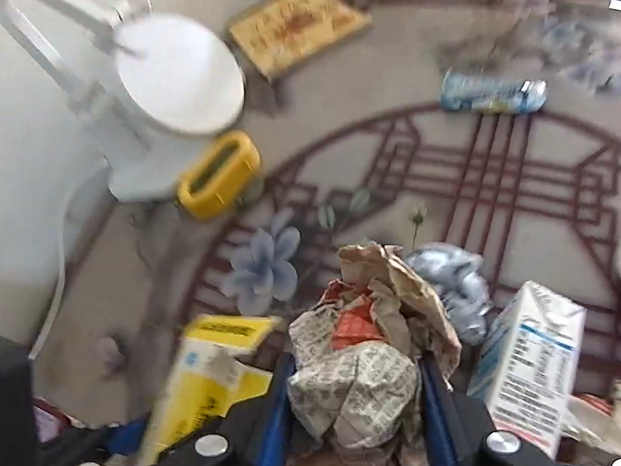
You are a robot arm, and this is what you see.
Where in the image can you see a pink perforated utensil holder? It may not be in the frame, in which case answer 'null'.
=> null
Locate a white lamp and estimate the distance from the camera (inches). It may not be in the frame, in which case answer 'null'.
=> 176,95, 14.9 in
